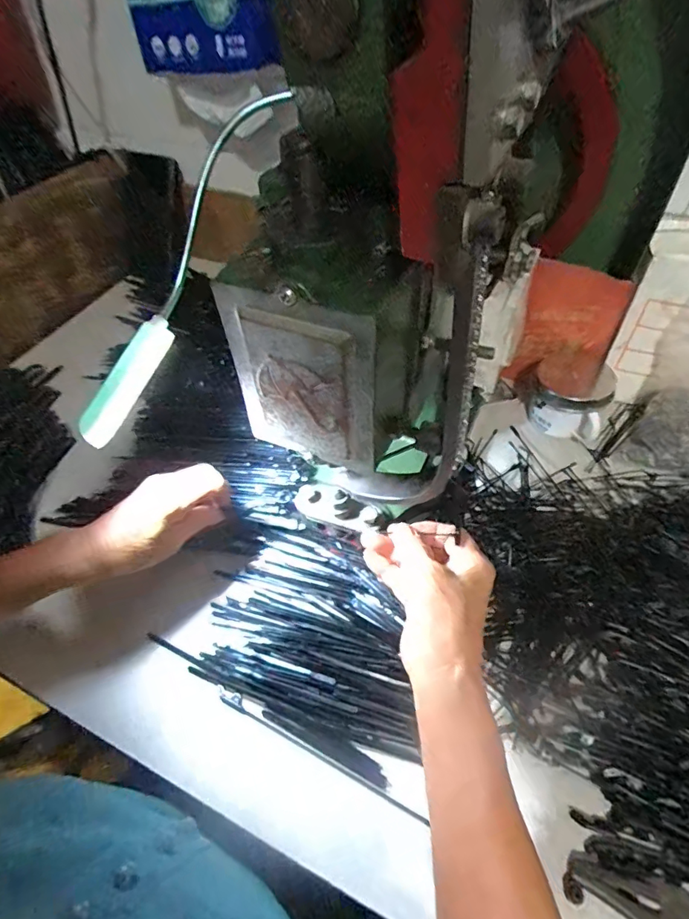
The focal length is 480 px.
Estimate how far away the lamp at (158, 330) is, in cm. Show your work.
Endpoints: (270, 94), (94, 448)
Actual span ≈ 24.7 cm
Span in the image = √((270 − 94)² + (448 − 94)²) = 395 px
Distance = focal length × actual span ÷ span in the image = 480 × 24.7 ÷ 395 = 30.0 cm
